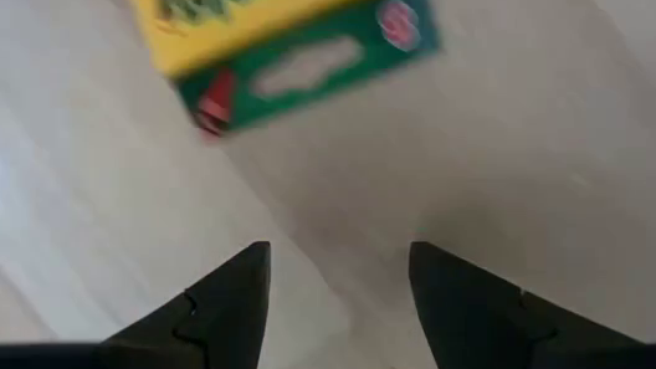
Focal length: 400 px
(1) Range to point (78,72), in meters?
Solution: 0.122 m.
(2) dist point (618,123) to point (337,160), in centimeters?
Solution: 6.9 cm.
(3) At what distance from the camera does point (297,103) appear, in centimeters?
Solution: 11.3 cm.
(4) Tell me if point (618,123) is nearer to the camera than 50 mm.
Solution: No.
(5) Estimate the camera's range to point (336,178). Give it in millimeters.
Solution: 114 mm.
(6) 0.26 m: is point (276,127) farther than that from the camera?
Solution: No.
